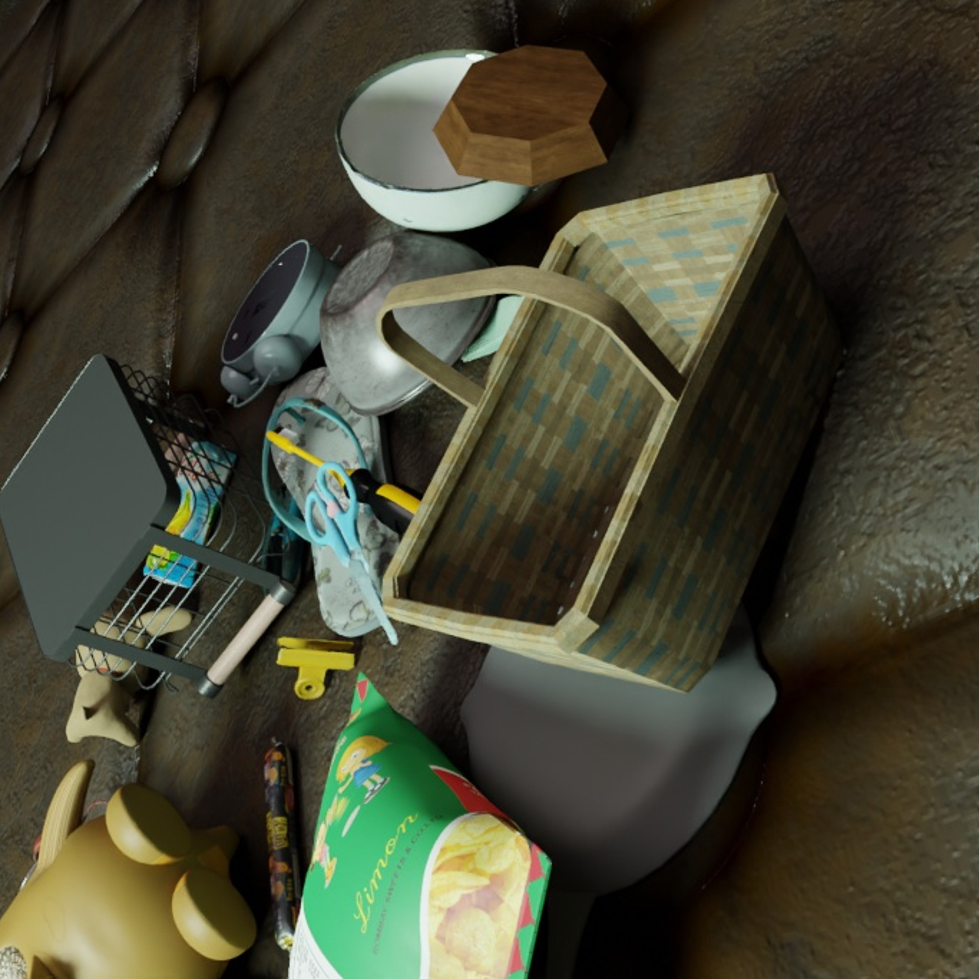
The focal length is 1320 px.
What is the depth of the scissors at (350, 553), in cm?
86.8
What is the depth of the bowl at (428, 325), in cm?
92.6
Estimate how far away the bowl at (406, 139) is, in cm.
93.5
